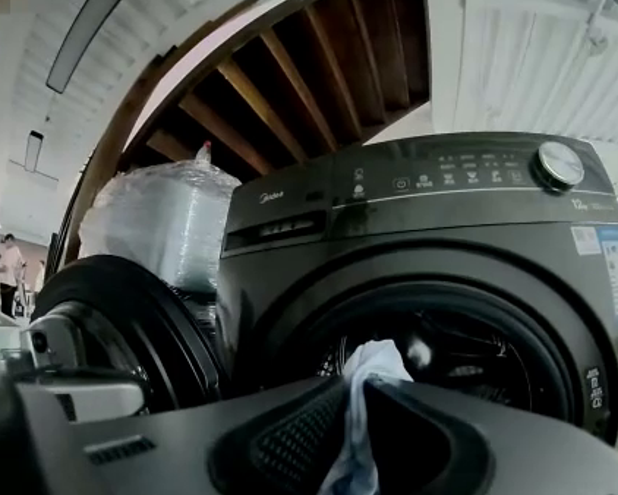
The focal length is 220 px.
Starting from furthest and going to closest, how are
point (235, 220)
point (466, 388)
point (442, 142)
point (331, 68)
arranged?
point (331, 68)
point (466, 388)
point (235, 220)
point (442, 142)

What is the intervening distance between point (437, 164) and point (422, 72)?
2.047 m

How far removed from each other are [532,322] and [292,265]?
276mm

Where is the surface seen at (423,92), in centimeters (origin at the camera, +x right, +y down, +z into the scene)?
(98.6, -147.5, 168.1)

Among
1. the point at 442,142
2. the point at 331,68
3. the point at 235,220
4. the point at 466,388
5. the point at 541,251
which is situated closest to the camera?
the point at 541,251

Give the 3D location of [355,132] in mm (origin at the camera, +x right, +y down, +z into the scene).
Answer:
(359, -985, 1769)

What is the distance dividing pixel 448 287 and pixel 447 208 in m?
0.084

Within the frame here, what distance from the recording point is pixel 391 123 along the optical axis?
5.873ft

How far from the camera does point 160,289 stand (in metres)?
0.289

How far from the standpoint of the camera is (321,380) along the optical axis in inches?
3.79

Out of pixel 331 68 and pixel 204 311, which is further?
pixel 331 68

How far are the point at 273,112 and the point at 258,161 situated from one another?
1.222ft

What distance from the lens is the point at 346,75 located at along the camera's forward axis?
4.593 feet

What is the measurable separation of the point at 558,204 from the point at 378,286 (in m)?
0.228

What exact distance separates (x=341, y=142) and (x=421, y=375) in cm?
191.0

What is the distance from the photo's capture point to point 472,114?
5.857 feet

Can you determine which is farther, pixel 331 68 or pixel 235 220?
pixel 331 68

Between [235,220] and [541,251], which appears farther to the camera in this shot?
[235,220]

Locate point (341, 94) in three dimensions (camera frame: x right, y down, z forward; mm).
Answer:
(190, -1090, 1422)

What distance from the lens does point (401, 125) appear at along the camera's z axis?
1.805 meters

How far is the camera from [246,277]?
1.024 feet

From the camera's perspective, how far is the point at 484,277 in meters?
0.177

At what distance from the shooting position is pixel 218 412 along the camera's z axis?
0.205 ft
